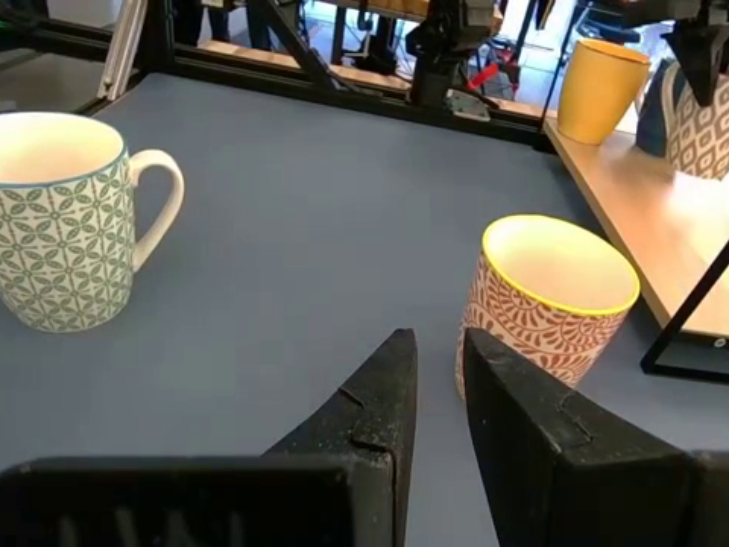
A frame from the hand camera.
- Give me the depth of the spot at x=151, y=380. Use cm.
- The camera is 28.3 centimeters from the spot at x=151, y=380.
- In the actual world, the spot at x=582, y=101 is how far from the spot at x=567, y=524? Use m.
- My estimate is 0.621 meters.
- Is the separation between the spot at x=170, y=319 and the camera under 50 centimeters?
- Yes
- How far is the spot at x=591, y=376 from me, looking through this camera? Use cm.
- I'd say 33.1 centimeters.
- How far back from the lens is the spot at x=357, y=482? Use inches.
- Somewhere near 1.4 inches.
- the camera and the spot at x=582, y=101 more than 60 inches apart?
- No
